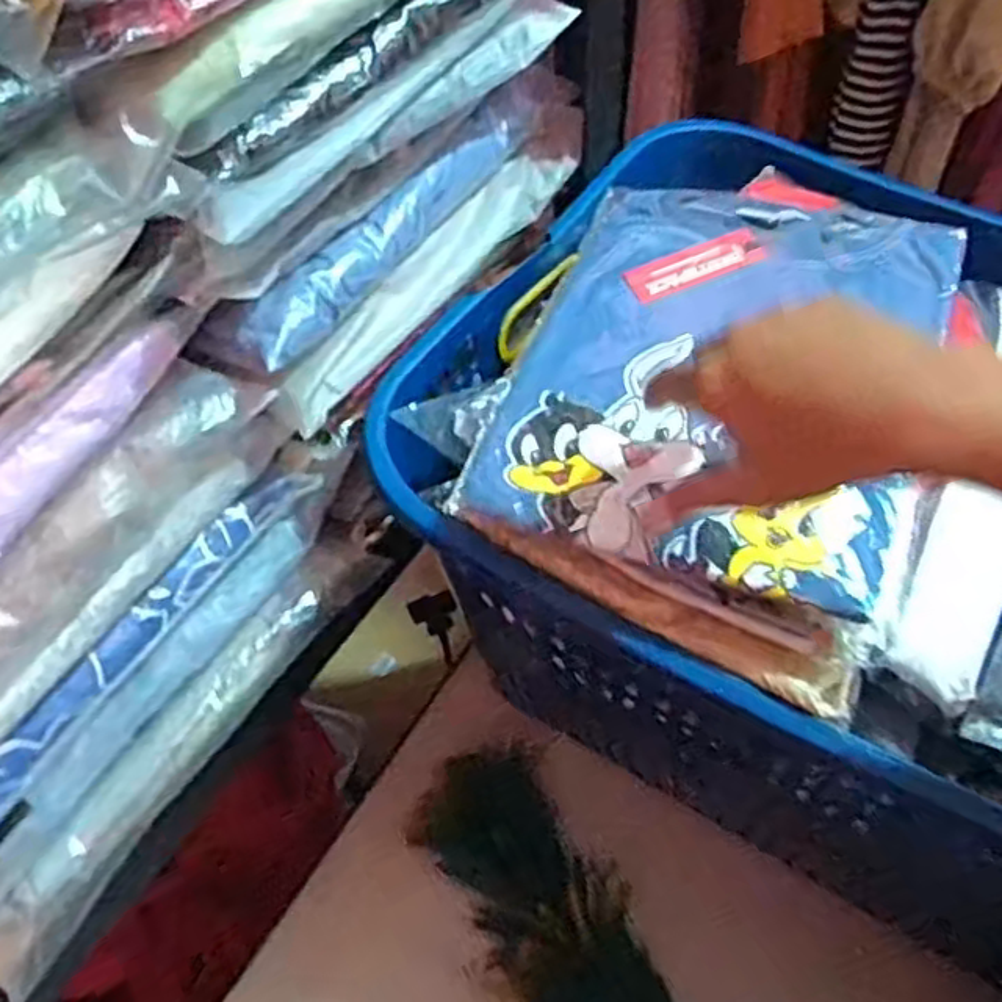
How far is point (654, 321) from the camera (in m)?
0.485
